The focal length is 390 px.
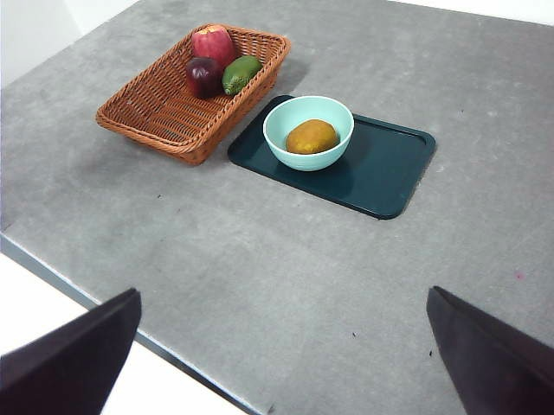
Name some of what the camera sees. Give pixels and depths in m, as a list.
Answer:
- fruit [312, 137]: 0.518 m
- basket [165, 112]: 0.649 m

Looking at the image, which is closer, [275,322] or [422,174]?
[275,322]

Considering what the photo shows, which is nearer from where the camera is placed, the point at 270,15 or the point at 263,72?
the point at 263,72

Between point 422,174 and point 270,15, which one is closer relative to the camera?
point 422,174

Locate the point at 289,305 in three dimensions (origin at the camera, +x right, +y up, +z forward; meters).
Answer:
(0.006, -0.109, 0.426)

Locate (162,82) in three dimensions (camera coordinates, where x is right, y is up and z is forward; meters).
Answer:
(-0.202, 0.205, 0.649)

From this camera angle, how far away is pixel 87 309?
1.497ft

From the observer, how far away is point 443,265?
1.427 feet

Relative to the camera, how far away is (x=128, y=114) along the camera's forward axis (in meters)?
0.617

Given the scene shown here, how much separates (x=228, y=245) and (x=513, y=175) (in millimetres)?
374

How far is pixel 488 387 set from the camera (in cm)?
9.2

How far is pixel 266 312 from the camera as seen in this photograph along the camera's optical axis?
16.69 inches

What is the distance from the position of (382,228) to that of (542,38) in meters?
0.502

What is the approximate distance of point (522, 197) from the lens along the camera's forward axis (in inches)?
18.89

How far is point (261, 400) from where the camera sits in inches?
14.57

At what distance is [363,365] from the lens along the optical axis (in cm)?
38.0

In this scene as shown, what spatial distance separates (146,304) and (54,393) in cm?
38.3

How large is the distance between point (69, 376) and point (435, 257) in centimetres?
41.7
